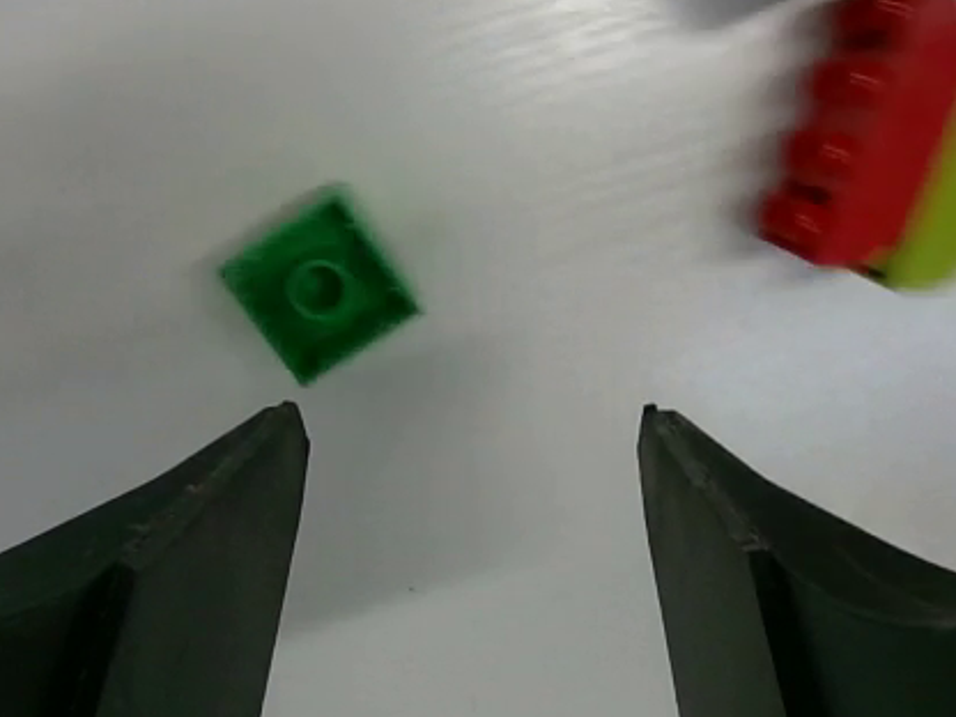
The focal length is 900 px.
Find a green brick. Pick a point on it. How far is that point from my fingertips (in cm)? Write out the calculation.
Where the fingertips would meet: at (468, 428), depth ≈ 14.9 cm
Green brick: at (313, 281), depth ≈ 19.4 cm
Ahead = object depth - fingertip depth = 19.4 - 14.9 = 4.5 cm
Right of the fingertips ≈ -3.6 cm
Down from the fingertips ≈ -2.6 cm
Straight-line distance = √(ahead² + right² + down²) = √(4.5² + (-3.6)² + (-2.6)²) = 6.3 cm
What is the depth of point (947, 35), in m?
0.184
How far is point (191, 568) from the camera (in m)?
0.099
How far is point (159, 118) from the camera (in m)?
0.200
